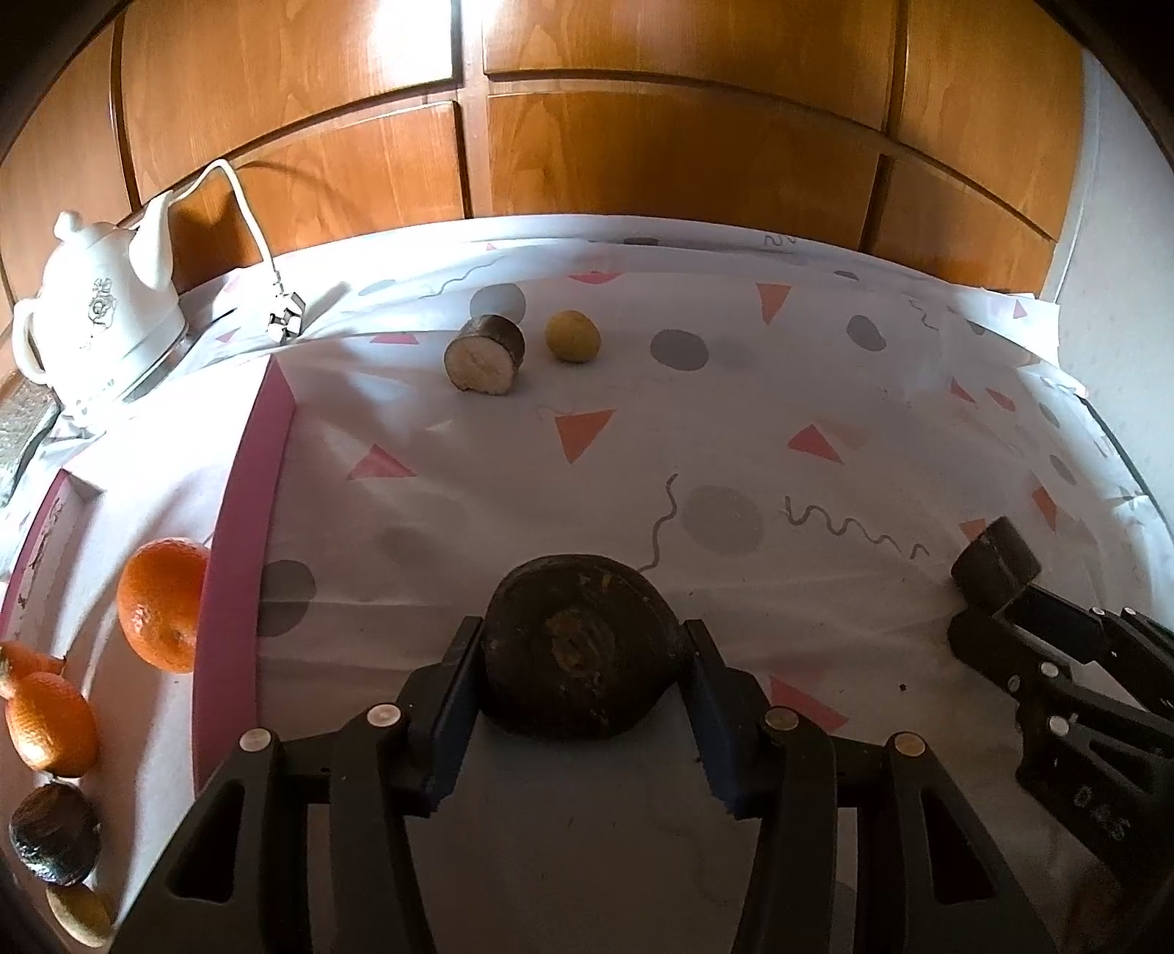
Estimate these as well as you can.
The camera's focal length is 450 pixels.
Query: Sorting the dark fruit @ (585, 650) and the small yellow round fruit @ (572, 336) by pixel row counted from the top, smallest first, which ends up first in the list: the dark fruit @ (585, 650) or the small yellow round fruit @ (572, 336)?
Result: the small yellow round fruit
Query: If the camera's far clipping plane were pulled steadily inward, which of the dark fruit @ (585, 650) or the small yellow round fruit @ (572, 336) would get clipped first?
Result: the small yellow round fruit
